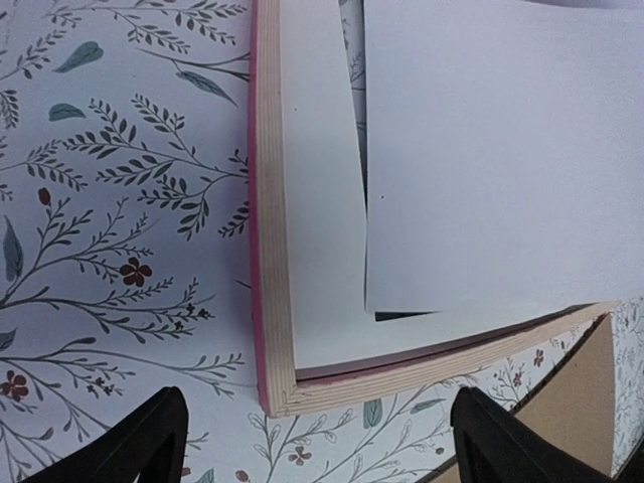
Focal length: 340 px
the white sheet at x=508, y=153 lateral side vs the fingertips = right
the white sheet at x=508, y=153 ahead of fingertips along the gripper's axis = 12.4 cm
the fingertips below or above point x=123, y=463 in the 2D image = above
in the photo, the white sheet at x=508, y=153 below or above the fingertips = above
